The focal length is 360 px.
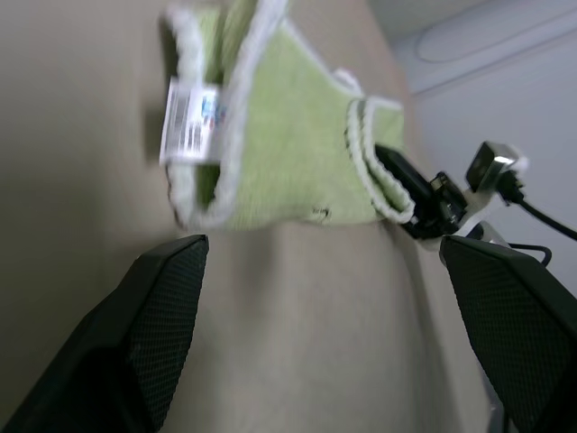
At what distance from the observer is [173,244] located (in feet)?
0.286

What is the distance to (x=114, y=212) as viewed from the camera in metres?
0.108

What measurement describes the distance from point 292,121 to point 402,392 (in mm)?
233

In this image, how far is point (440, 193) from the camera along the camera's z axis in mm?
324

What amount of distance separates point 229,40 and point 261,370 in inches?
5.27

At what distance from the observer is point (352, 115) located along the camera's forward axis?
28.6 centimetres

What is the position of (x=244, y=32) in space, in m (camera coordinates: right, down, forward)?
(-0.017, -0.071, 0.135)

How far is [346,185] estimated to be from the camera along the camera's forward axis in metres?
0.257

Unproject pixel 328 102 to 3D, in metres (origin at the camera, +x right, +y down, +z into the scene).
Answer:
(0.028, -0.082, 0.253)

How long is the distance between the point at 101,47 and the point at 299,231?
13.0 cm

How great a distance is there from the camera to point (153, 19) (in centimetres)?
14.1

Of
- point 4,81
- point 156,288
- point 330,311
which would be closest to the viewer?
point 156,288

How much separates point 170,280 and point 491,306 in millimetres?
70

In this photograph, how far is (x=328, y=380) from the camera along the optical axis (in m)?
0.190

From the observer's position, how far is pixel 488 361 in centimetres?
8.0

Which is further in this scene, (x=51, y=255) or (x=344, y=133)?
(x=344, y=133)

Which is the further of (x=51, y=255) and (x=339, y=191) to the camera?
(x=339, y=191)
